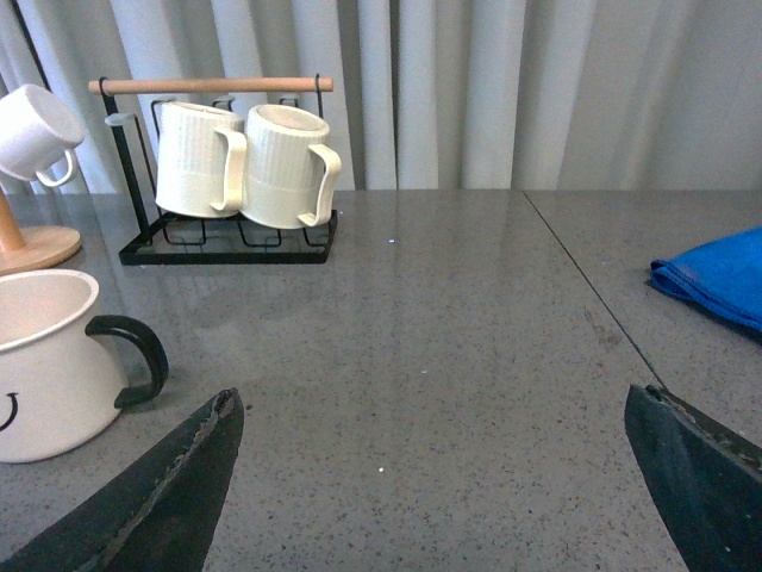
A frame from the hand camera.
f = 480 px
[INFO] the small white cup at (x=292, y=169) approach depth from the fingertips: 35.7 centimetres
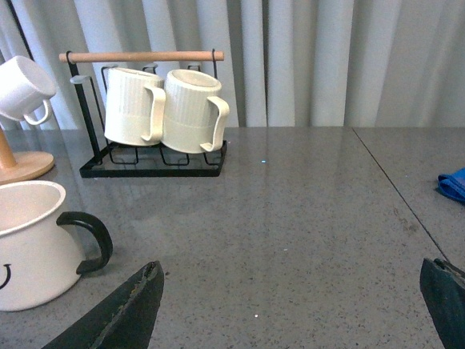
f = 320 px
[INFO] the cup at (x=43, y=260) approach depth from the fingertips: 12.8 centimetres
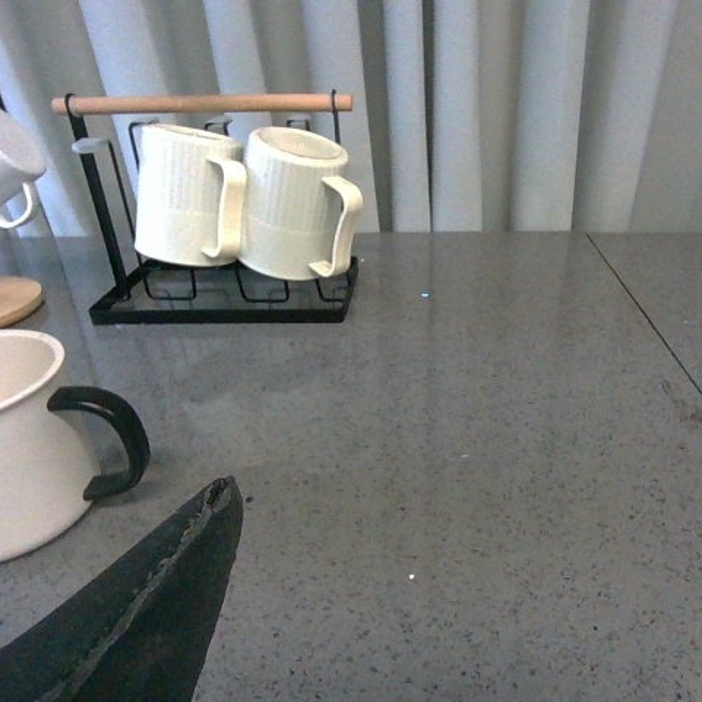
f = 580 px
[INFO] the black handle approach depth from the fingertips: 15.5 centimetres
